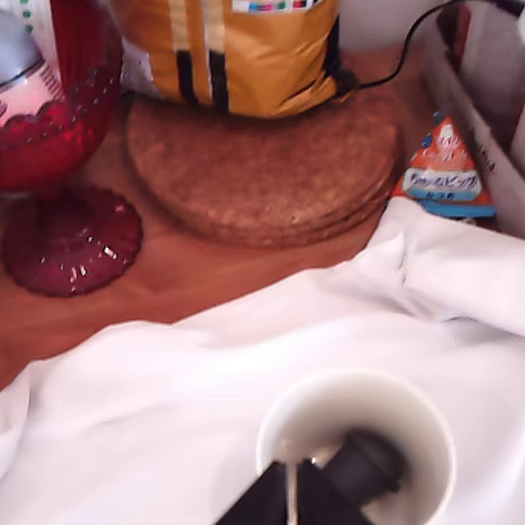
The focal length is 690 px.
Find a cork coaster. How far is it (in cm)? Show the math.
Pixel: (265, 161)
Edge pixels: (138, 176), (391, 168)
Apparent span = sqrt((391 - 138)**2 + (176 - 168)**2) = 253 px
Physical span ~ 16.8 cm
Depth = focal length * physical span / apparent span = 690 * 16.8 / 253 = 45.8 cm
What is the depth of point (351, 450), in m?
0.337
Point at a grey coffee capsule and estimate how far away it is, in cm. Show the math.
Pixel: (366, 463)
Edge pixels: (340, 448), (396, 490)
Apparent span = sqrt((396 - 340)**2 + (490 - 448)**2) = 70 px
Physical span ~ 3.2 cm
Depth = focal length * physical span / apparent span = 690 * 3.2 / 70 = 31.5 cm
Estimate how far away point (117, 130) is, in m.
0.517
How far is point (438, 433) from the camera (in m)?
0.296
